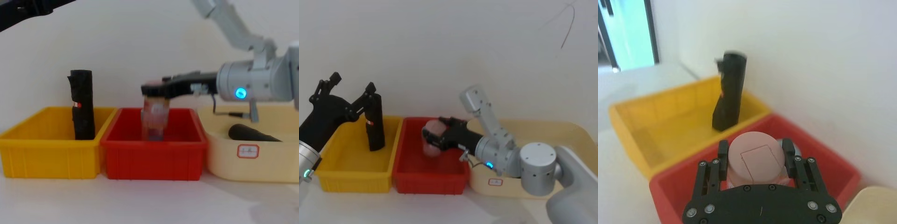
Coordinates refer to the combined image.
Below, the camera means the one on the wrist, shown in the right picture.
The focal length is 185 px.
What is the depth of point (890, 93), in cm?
20.7
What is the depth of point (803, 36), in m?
0.263
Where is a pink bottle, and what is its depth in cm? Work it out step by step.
Position in the image: (753, 160)
Endpoints: (728, 160), (784, 156)
Size in the image = √((784 - 728)² + (160 - 156)²) = 56 px
True size ≈ 4.9 cm
Distance = focal length · true size / size in the image = 185 · 4.9 / 56 = 16.2 cm
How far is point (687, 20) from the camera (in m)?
0.510
